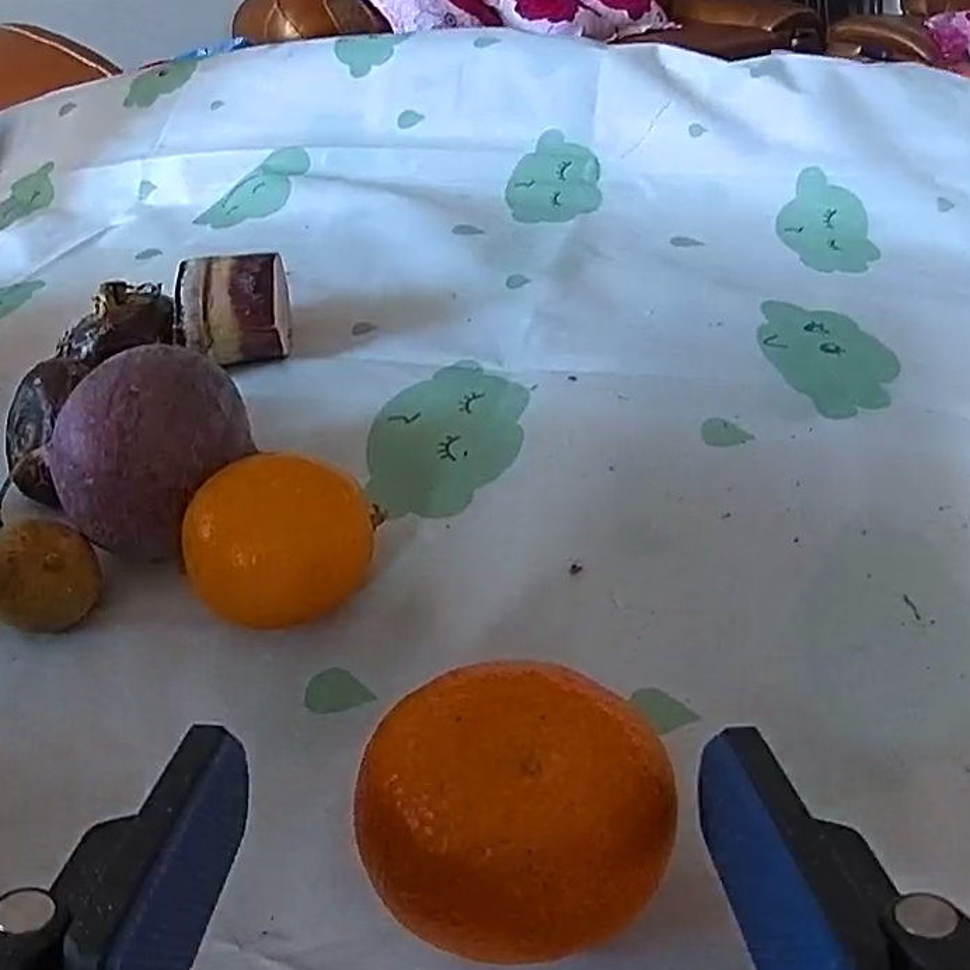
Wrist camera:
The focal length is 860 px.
Say the depth of the purple fruit at (x=150, y=421).
Approx. 17.4 cm.
Estimate the small orange fruit at (x=516, y=794)'s real width, not how big it looks in the image.
Approx. 4.6 cm.
Please tell me the depth of the small yellow-brown fruit at (x=41, y=567) as seen from the camera.
Approx. 17.4 cm.
Find the distance between the small orange fruit at (x=516, y=794) and the camera.
Approx. 11.0 cm.
